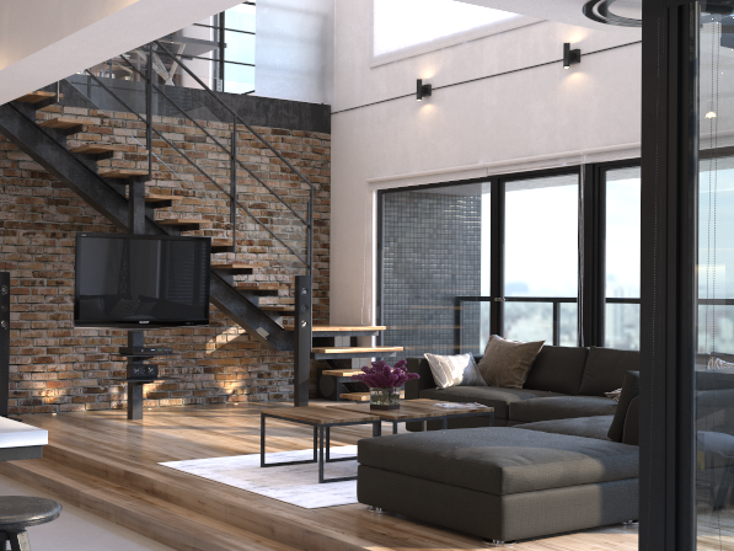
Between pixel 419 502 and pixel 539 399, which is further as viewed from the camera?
pixel 539 399

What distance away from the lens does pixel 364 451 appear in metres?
5.25

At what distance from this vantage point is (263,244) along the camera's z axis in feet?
30.8

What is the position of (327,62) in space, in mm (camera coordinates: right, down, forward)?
(-398, -2134, 10943)

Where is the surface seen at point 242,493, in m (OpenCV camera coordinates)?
(-0.65, 1.14, 5.66)

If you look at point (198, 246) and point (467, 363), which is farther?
point (198, 246)

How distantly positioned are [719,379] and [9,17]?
4.00 meters

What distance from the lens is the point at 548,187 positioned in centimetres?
882

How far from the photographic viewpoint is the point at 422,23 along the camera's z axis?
993 cm

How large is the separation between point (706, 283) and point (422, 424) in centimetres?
475

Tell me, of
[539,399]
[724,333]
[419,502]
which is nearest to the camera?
[724,333]

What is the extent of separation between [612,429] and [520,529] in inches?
39.4

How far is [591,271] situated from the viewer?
8.39 metres

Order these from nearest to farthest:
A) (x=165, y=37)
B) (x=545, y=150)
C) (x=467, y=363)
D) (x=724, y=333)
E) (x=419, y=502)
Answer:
1. (x=724, y=333)
2. (x=419, y=502)
3. (x=467, y=363)
4. (x=545, y=150)
5. (x=165, y=37)

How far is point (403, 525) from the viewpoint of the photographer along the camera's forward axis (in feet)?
16.3

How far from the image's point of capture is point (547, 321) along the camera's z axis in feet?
28.9

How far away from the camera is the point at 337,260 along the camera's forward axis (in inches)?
430

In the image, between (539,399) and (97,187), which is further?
(97,187)

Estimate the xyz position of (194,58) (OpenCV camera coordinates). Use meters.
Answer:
(-1.62, -2.04, 10.20)

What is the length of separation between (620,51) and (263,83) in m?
3.67

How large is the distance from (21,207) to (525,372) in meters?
4.39

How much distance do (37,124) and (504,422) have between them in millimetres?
4364

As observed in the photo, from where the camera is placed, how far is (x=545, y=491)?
4704mm
